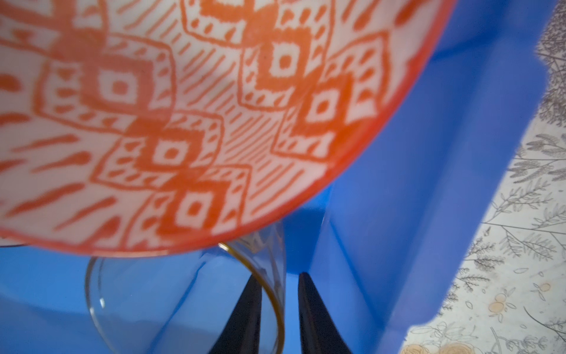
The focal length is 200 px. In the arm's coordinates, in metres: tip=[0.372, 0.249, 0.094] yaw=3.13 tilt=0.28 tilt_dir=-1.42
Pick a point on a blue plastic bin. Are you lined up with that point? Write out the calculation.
Blue plastic bin: at (380, 253)
Going straight down, the gripper lands at: (277, 286)
Gap right in the picture ≈ 0.043 m
Gap up in the picture ≈ 0.019 m
Picture right, in the arm's axes = (cos(yaw), sin(yaw)) = (cos(3.13), sin(3.13)) = (-1.000, 0.012)
Picture up, in the arm's axes = (-sin(yaw), cos(yaw)) = (-0.012, -1.000)
Move = gap right × picture right + gap up × picture up = 0.043 × (-1.000, 0.012) + 0.019 × (-0.012, -1.000) = (-0.043, -0.018) m
New position = tip + move = (0.372, 0.249) + (-0.043, -0.018) = (0.329, 0.231) m
Length of the move = √((-0.043)² + (-0.018)²) = 0.047 m
Lined up (within 0.02 m)? 0.047 ≥ 0.02, so no
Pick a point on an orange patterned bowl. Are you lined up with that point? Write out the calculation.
Orange patterned bowl: at (183, 114)
Going straight down, the gripper lands at: (277, 286)
Gap right in the picture ≈ -0.033 m
Gap up in the picture ≈ 0.073 m
Picture right, in the arm's axes = (cos(yaw), sin(yaw)) = (cos(3.13), sin(3.13)) = (-1.000, 0.012)
Picture up, in the arm's axes = (-sin(yaw), cos(yaw)) = (-0.012, -1.000)
Move = gap right × picture right + gap up × picture up = -0.033 × (-1.000, 0.012) + 0.073 × (-0.012, -1.000) = (0.032, -0.073) m
New position = tip + move = (0.372, 0.249) + (0.032, -0.073) = (0.404, 0.176) m
Length of the move = √(0.032² + (-0.073)²) = 0.080 m
Lined up (within 0.02 m)? 0.080 ≥ 0.02, so no
